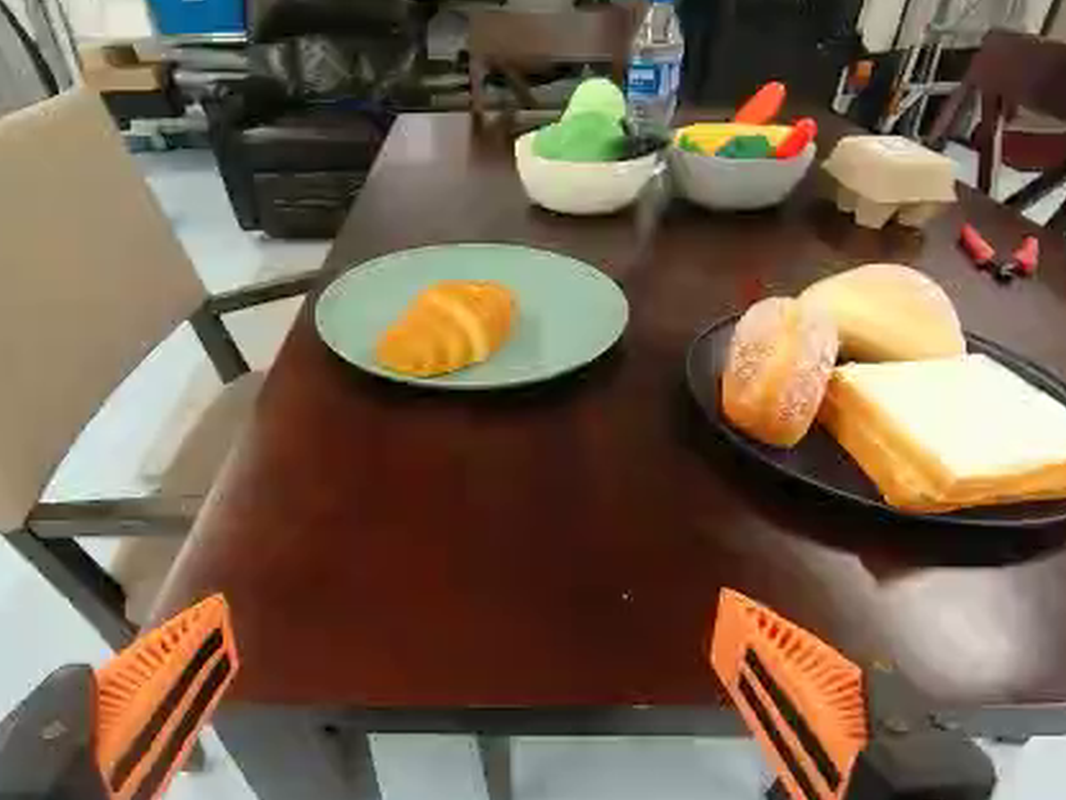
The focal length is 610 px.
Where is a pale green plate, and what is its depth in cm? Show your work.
Pixel: (572, 314)
Endpoints: (313, 317), (626, 317)
Apparent size = 626 − 313 = 313 px
True size ≈ 25.3 cm
Distance = focal length × true size / apparent size = 610 × 25.3 / 313 = 49.3 cm
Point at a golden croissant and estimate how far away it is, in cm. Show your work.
Pixel: (449, 324)
Endpoints: (383, 329), (513, 329)
Apparent size = 513 − 383 = 130 px
True size ≈ 10.3 cm
Distance = focal length × true size / apparent size = 610 × 10.3 / 130 = 48.3 cm
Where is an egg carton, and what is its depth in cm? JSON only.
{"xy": [887, 178], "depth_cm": 64.6}
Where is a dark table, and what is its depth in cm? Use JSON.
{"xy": [475, 478], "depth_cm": 37.5}
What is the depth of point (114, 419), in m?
1.678
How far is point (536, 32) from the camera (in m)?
1.049
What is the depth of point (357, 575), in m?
0.318
